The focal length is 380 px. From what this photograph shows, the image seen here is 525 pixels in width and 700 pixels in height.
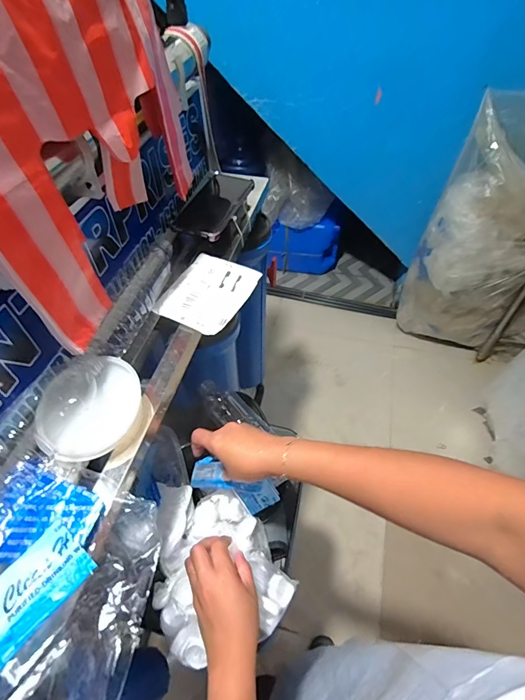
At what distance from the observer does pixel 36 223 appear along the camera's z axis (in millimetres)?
310

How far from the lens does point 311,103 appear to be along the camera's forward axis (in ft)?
4.373

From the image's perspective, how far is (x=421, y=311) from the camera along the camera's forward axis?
157.9cm

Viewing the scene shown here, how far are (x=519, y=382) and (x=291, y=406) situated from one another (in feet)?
2.748

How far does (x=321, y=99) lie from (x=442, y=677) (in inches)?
60.18

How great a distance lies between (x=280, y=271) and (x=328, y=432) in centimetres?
100.0

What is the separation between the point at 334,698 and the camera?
0.518m

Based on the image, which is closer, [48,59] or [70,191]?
[48,59]

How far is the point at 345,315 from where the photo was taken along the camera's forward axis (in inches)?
72.89

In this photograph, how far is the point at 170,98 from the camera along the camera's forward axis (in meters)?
0.482

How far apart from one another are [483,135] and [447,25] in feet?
1.060

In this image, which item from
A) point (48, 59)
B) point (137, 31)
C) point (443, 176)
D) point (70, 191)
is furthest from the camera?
point (443, 176)

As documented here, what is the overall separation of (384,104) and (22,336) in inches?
54.73

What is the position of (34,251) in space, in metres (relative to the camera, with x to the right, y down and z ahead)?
(-0.189, -0.082, 0.313)

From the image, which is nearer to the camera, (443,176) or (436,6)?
(436,6)

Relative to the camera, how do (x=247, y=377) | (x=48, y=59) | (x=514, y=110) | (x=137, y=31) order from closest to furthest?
(x=48, y=59), (x=137, y=31), (x=247, y=377), (x=514, y=110)

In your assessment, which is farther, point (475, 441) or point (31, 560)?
point (475, 441)

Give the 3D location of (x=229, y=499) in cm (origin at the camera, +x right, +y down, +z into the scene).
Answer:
(-4.7, 21.3, 53.8)

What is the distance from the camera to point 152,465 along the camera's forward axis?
0.543m

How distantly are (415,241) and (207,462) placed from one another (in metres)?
1.439

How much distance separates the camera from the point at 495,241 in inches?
50.03

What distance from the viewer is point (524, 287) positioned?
138.4cm

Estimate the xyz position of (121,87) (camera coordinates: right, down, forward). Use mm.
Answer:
(-134, -249, 356)
